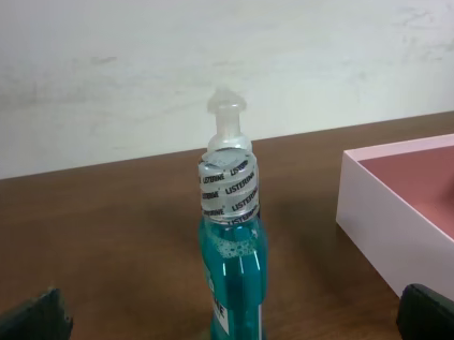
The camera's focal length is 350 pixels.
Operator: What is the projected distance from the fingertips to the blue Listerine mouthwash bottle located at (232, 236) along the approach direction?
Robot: About 3 in along the axis.
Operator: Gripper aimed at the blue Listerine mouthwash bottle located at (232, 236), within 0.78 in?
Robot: No.
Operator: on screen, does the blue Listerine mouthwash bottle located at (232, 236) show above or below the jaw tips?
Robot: In the photo, the blue Listerine mouthwash bottle located at (232, 236) is above the jaw tips.
